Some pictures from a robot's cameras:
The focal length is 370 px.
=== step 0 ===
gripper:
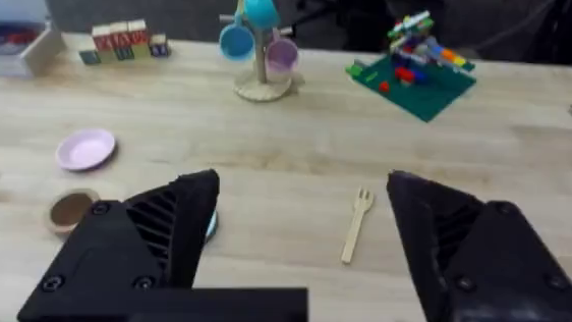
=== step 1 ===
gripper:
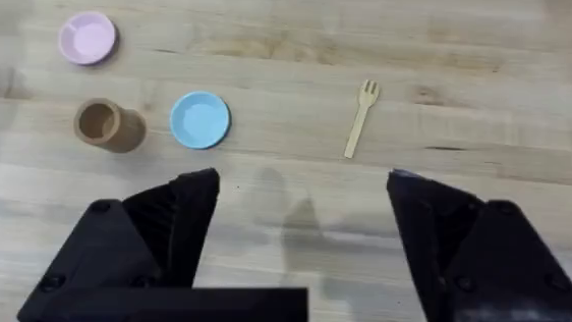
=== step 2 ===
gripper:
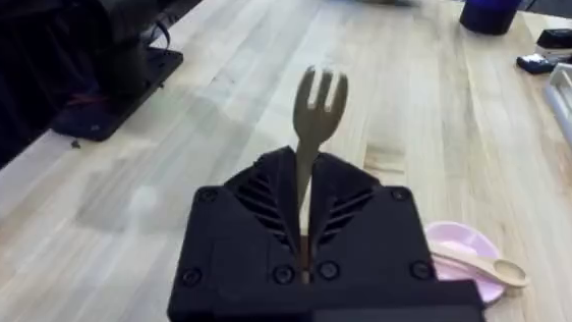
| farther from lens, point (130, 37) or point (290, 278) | point (130, 37) |
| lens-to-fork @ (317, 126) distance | 191 mm |
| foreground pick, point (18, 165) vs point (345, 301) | point (345, 301) |
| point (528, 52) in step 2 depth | 660 mm |
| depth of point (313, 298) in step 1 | 463 mm |
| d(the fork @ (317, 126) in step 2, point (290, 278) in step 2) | 92 mm |
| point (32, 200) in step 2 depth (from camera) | 365 mm |
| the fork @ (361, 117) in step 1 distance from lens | 488 mm |
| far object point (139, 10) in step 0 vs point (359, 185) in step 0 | point (139, 10) in step 0 |
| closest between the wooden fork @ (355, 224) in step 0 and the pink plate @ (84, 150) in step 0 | the wooden fork |
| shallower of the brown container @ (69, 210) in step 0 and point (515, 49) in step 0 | the brown container @ (69, 210) in step 0 |
